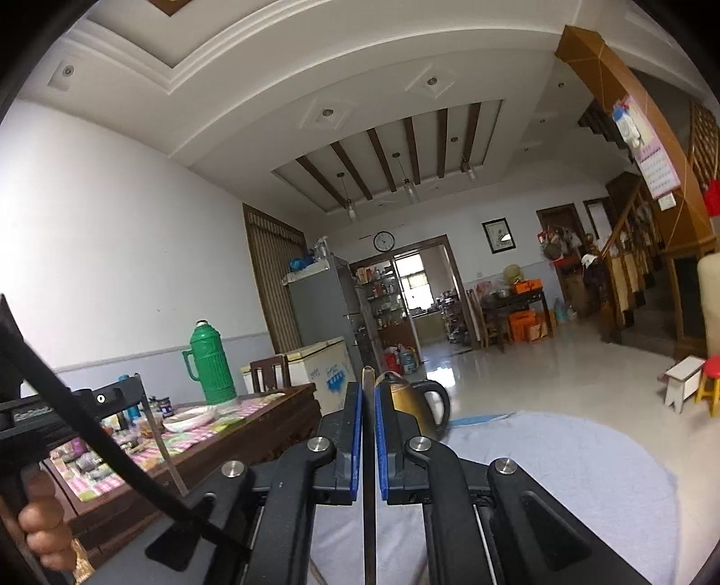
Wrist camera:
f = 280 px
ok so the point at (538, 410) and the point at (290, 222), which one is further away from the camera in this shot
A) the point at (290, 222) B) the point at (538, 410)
A)
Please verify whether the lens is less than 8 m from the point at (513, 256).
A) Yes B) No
A)
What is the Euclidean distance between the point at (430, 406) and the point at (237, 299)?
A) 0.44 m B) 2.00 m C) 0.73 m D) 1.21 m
B)
